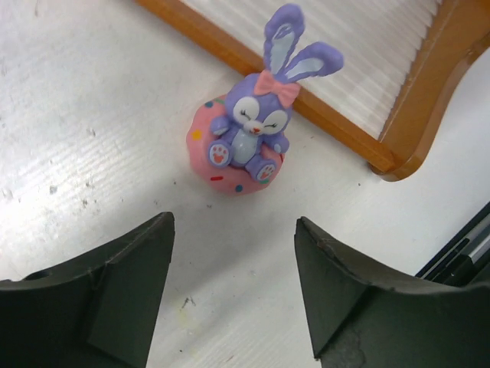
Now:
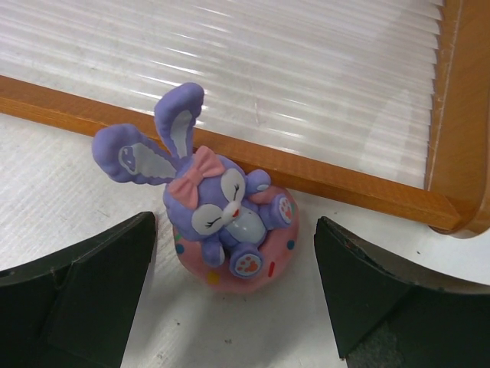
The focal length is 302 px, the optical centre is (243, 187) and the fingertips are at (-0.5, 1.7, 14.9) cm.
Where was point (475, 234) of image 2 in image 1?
[397, 179]
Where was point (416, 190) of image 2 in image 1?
[372, 139]
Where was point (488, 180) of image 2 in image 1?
[419, 144]
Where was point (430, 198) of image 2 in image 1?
[379, 146]
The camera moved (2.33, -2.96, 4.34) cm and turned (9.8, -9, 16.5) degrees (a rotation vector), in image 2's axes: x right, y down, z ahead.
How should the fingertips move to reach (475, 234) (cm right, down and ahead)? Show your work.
Same point in image 1: (397, 179)
Lens distortion: small
Corrected for the turn = (397, 179) rotated by (-9.8, 9, -16.5) degrees = (459, 177)
Disparity in y = 177 − 234 = -57 px
Pixels from centre = 177 − 187 = -10 px
Depth = (focal length × move down − pixels from centre × move ahead) / disparity = (302 × (-2.96) − (-10) × 4.34) / (-57) = (-893.92 − (-43.4)) / (-57) = -850.52 / (-57) = 14.9 cm
Right of the camera ≈ 11.6 cm
Down from the camera ≈ 2.4 cm
From the fingertips = (right, down, depth) − fingertips = (11.6, 2.4, 14.9) − (-0.5, 1.7, 14.9) = (12.1, 0.7, 0.0) cm
Between the fingers? no
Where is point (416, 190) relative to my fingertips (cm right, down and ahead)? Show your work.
Same point in image 1: (372, 139)
Lens distortion: small
Corrected for the turn = (372, 139) rotated by (-9.8, 9, -16.5) degrees = (415, 145)
Disparity in y = 145 − 190 = -45 px
Pixels from centre = 145 − 187 = -42 px
Depth = (focal length × move down − pixels from centre × move ahead) / disparity = (302 × (-2.96) − (-42) × 4.34) / (-45) = (-893.92 − (-182.28)) / (-45) = -711.64 / (-45) = 15.8 cm
Right of the camera = (x − centre x) × depth / focal length = (416 − 243) × 15.8 / 302 = 9.1 cm
Down from the camera = (y − centre y) × depth / focal length = (190 − 187) × 15.8 / 302 = 0.2 cm
From the fingertips = (right, down, depth) − fingertips = (9.1, 0.2, 15.8) − (-0.5, 1.7, 14.9) = (9.6, -1.5, 0.9) cm
Between the fingers? no
